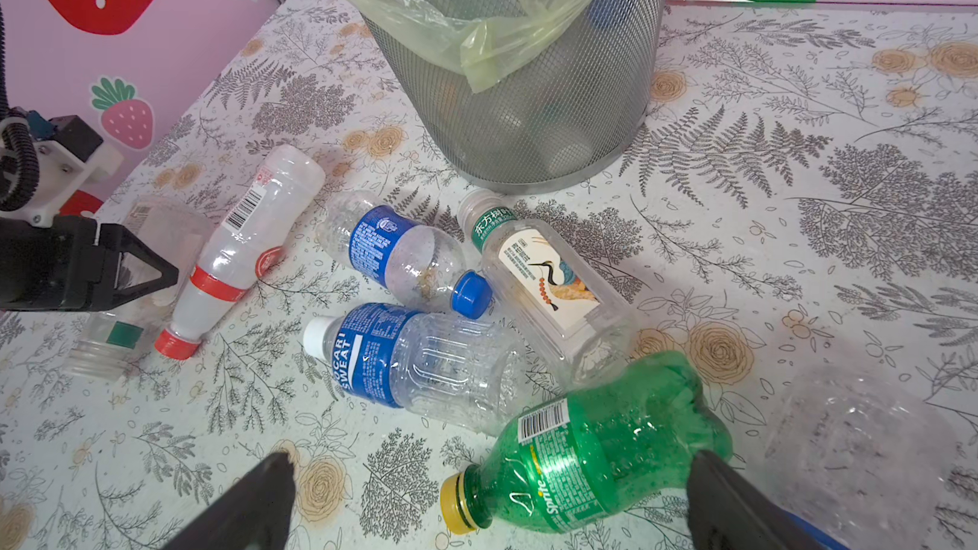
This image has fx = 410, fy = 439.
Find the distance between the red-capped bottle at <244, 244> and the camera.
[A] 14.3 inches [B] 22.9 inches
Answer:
[A] 14.3 inches
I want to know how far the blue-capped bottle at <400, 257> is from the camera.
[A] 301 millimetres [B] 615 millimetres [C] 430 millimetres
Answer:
[A] 301 millimetres
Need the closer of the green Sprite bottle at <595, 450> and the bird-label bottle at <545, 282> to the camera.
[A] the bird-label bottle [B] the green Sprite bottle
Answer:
[B] the green Sprite bottle
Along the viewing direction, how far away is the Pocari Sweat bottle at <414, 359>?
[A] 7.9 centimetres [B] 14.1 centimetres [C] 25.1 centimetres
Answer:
[C] 25.1 centimetres
